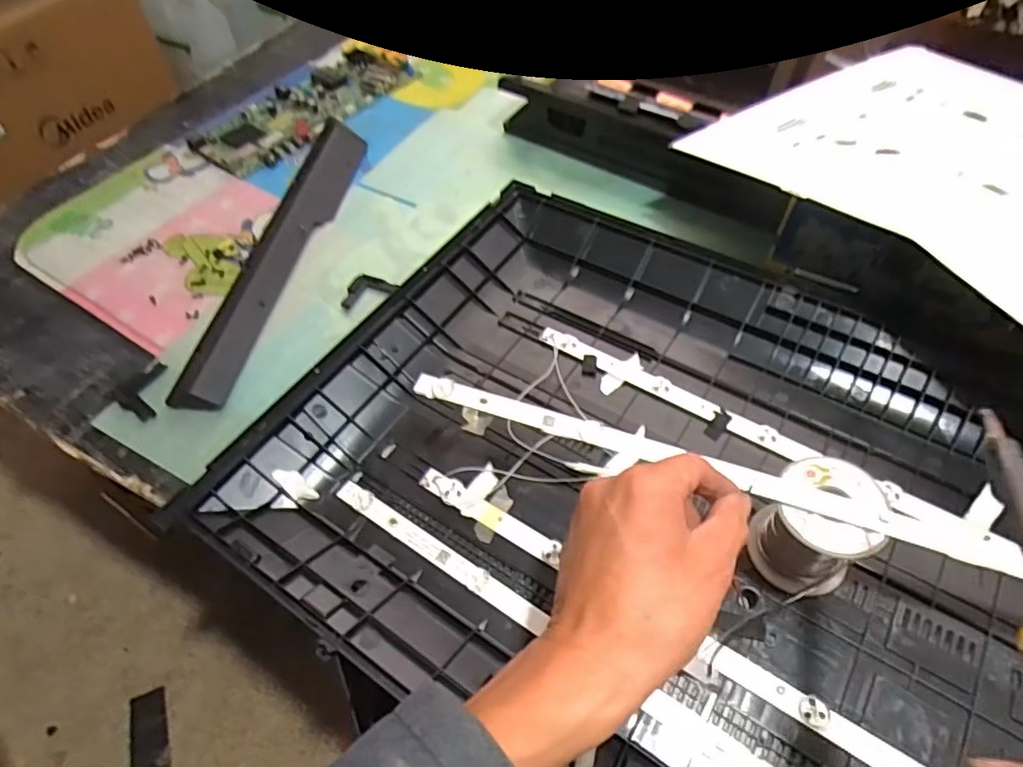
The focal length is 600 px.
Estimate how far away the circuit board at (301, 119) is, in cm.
74.4
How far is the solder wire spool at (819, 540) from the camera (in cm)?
36.7
